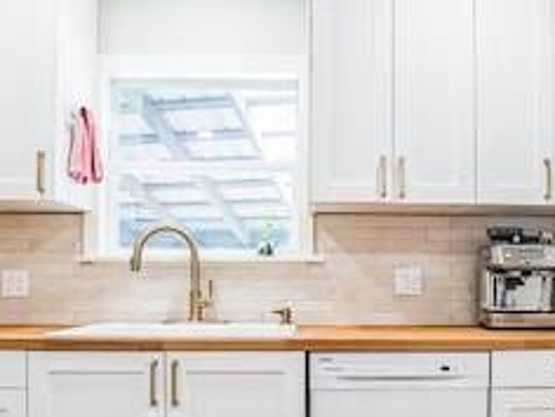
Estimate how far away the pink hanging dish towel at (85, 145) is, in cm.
277.1
